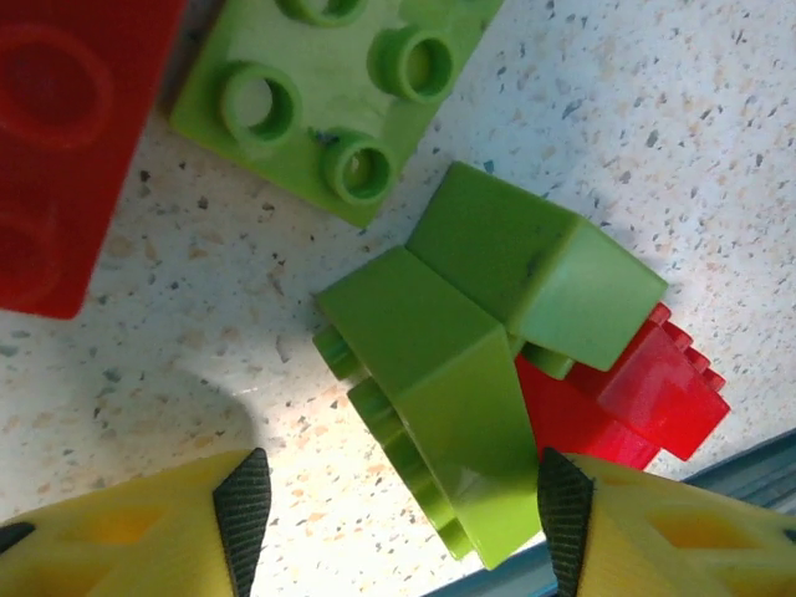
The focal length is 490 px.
(1) Does `assert z(the lime brick at column 435, row 398) <= z(the red brick at column 647, row 398)` pass, with z the distance along the camera's optical axis?
Solution: yes
(2) Which side of the lime brick at column 435, row 398 is the midpoint between the red brick at column 647, row 398 and the lime brick at column 435, row 398, left or right?
Solution: right
(3) If the red brick at column 647, row 398 were removed, would the number of items to the right of the gripper, from the camera's view, go down?
Solution: yes
